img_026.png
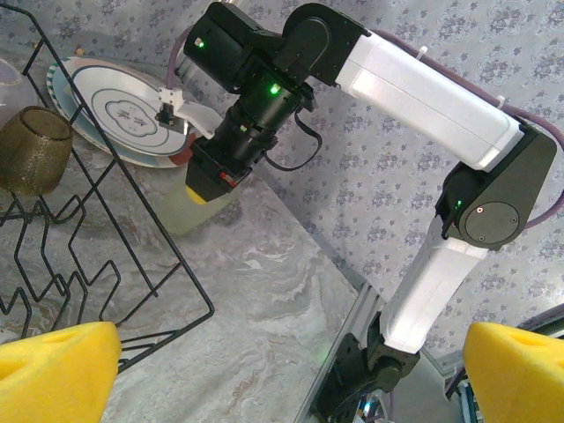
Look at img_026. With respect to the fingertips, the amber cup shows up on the left side of the frame.
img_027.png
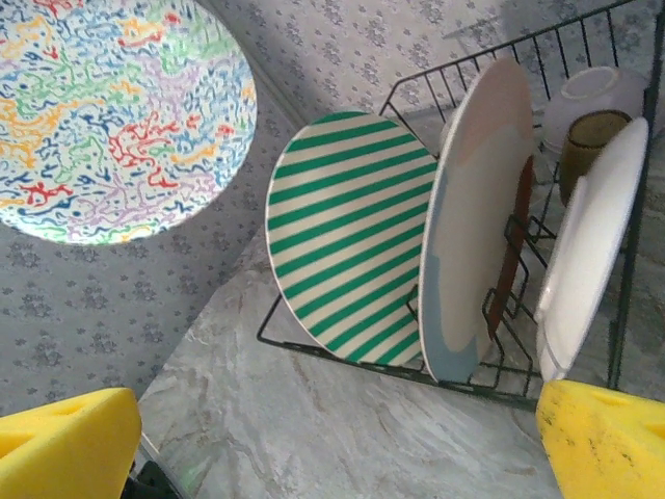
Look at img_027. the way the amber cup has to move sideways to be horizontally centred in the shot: left.
